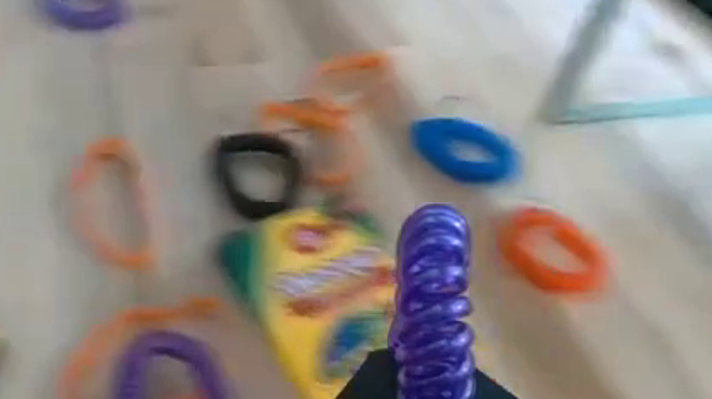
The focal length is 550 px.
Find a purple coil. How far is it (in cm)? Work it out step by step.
Pixel: (430, 330)
Edge pixels: (389, 342), (473, 339)
Size in the image = √((473 - 389)² + (342 - 339)²) = 84 px
Actual size ≈ 1.2 cm
Distance from the camera = focal length × actual size / size in the image = 550 × 1.2 / 84 = 7.9 cm
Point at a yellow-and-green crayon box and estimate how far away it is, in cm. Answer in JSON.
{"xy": [310, 267], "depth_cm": 23.9}
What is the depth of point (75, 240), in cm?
24.1
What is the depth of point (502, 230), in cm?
28.2
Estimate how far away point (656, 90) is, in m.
0.400
